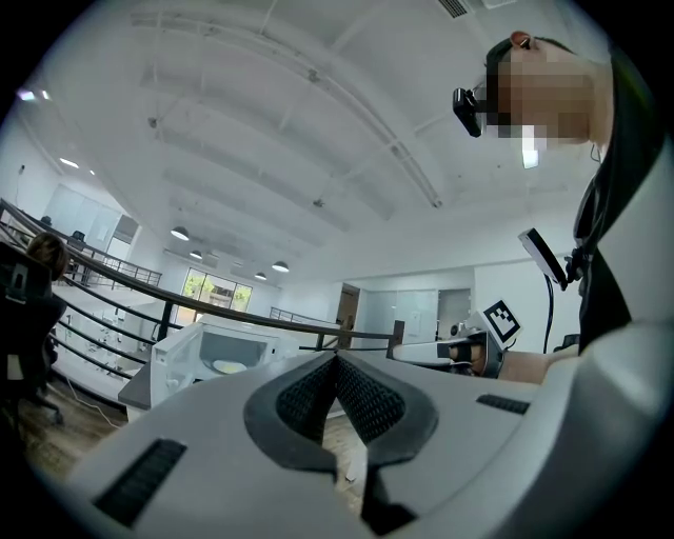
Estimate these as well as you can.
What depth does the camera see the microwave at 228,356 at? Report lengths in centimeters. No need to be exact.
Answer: Close to 64 cm.
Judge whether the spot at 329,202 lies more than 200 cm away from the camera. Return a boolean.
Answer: true
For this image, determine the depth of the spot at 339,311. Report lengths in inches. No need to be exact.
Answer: Estimated at 214 in.
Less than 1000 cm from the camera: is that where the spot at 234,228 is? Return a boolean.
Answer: true
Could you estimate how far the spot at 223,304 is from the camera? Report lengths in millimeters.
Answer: The camera is 5283 mm from the spot at 223,304.
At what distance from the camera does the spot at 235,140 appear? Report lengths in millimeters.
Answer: I'd estimate 2221 mm.
